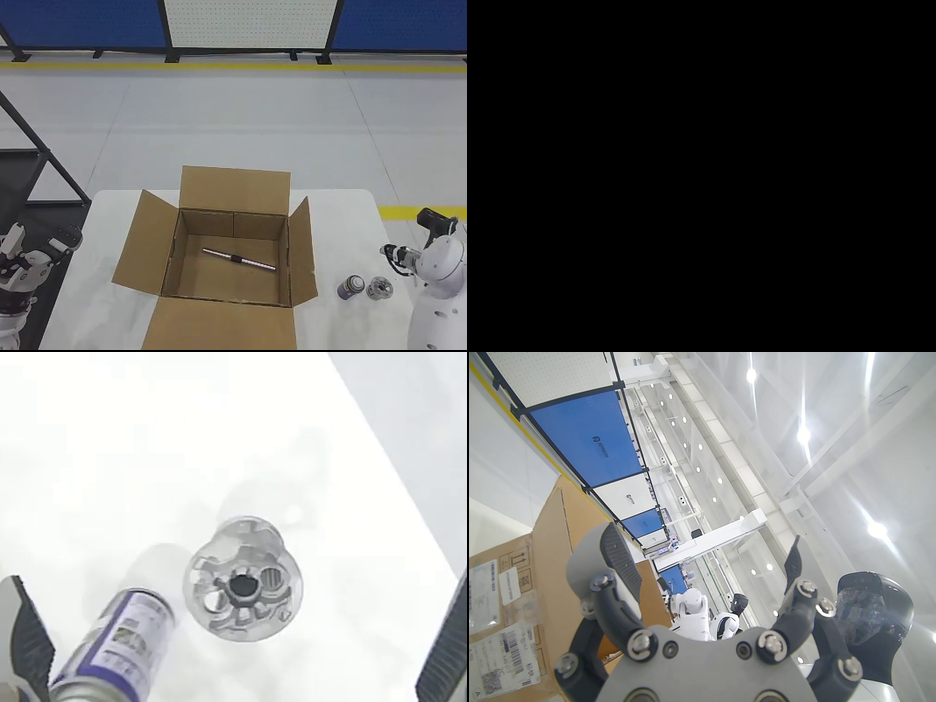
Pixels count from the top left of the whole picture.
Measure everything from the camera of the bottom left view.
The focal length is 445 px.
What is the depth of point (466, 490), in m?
0.868
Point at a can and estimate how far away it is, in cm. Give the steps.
Position in the image: (117, 653)
Edge pixels: (81, 643), (149, 693)
Size in the image = √((149 - 81)² + (693 - 643)²) = 84 px
True size ≈ 3.9 cm
Depth = focal length · true size / size in the image = 445 · 3.9 / 84 = 20.7 cm
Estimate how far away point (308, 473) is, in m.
0.245
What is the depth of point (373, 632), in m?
0.279
